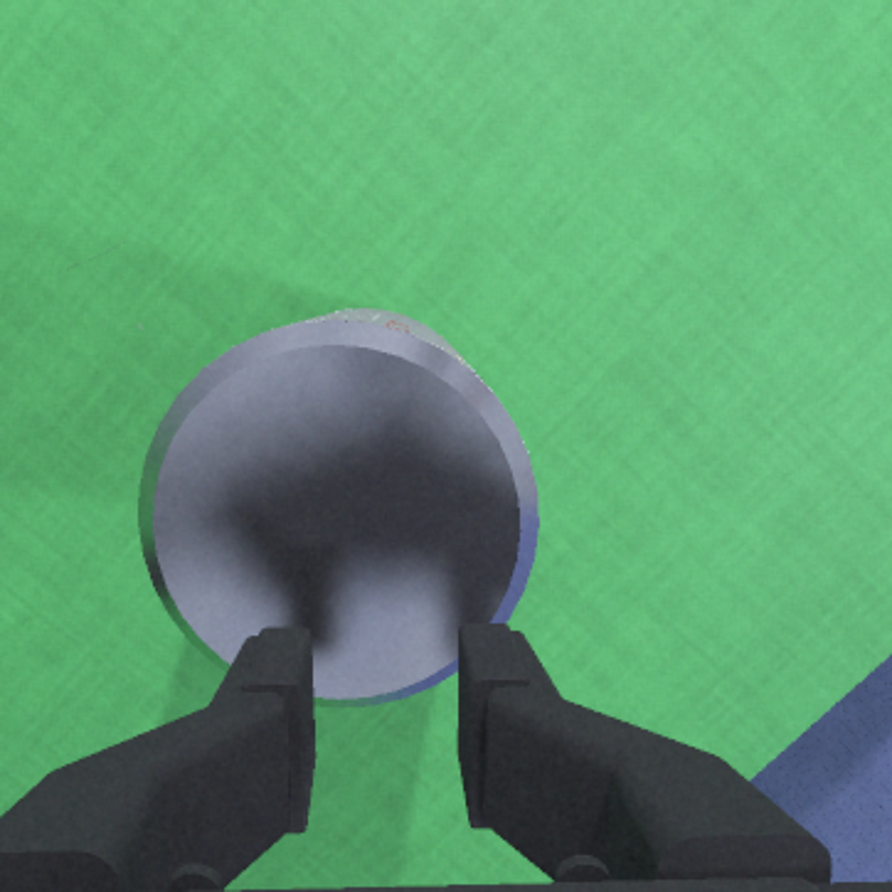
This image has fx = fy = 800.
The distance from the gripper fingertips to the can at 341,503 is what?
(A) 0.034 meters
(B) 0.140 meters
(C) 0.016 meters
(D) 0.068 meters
(A) 0.034 meters
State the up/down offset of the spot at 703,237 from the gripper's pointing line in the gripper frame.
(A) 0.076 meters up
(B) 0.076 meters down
(A) 0.076 meters up
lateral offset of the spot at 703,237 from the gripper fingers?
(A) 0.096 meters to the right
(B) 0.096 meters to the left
(A) 0.096 meters to the right
